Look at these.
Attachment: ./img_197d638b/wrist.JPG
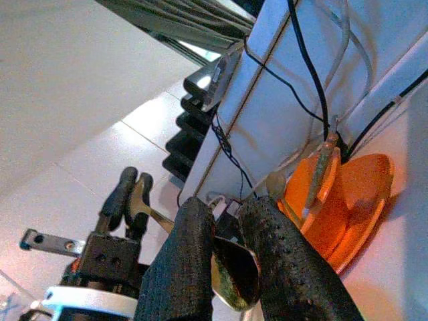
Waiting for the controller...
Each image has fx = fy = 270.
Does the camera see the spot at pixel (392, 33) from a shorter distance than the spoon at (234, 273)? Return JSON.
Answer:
{"result": false}
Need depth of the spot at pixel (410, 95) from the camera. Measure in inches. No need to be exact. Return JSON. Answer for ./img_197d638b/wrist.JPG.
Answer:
{"result_in": 14}
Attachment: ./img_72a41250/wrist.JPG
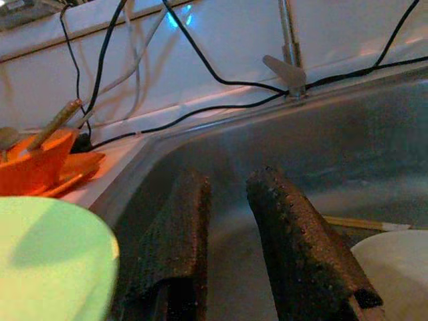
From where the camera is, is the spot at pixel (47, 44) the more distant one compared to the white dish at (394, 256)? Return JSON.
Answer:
{"result": true}
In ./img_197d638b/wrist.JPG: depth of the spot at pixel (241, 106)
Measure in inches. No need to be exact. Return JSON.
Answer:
{"result_in": 21}
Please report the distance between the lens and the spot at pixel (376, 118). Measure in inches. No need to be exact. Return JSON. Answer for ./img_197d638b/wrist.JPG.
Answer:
{"result_in": 15}
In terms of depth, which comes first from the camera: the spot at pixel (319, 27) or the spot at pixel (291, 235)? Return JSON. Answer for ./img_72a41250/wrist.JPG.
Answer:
{"result": "spot at pixel (291, 235)"}
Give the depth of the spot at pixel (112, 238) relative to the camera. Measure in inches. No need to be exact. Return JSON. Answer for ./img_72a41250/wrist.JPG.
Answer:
{"result_in": 6}
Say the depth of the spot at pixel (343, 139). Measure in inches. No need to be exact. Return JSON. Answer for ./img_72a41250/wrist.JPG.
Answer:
{"result_in": 16}
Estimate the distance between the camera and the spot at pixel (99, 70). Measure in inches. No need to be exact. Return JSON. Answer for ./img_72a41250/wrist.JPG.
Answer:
{"result_in": 17}
